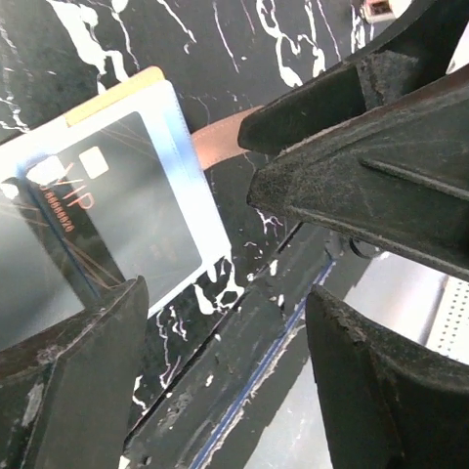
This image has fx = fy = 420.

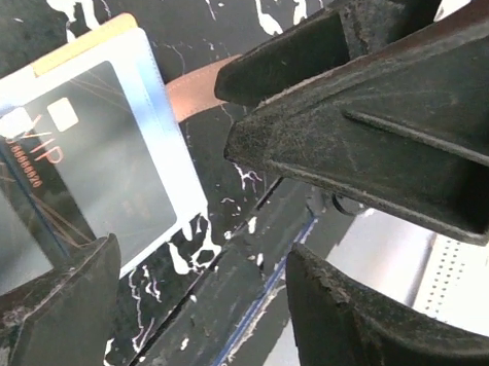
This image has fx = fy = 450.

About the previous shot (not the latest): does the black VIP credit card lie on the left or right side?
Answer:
left
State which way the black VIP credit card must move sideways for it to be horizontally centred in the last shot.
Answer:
right
